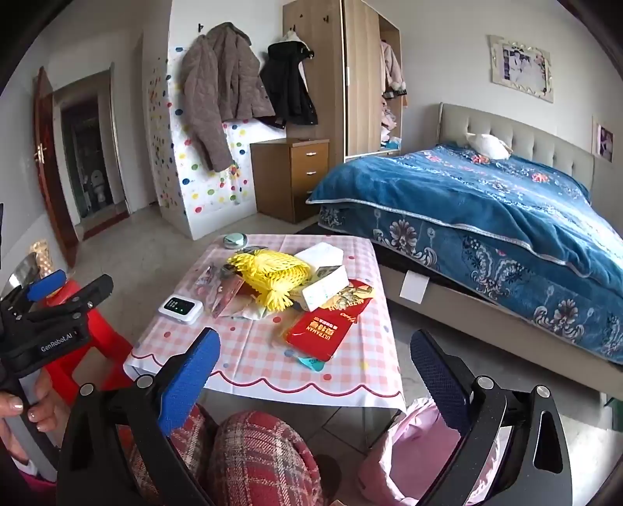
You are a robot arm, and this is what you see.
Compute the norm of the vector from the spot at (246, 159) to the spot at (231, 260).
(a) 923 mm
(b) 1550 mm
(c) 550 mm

b

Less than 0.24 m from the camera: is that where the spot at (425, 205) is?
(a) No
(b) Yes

a

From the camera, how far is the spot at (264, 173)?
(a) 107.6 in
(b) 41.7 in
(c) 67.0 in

c

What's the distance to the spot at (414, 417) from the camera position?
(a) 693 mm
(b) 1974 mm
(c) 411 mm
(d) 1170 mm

c

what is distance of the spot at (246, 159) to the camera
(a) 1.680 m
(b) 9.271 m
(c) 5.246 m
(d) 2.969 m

a

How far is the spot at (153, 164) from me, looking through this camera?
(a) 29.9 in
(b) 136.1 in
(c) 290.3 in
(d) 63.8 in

d

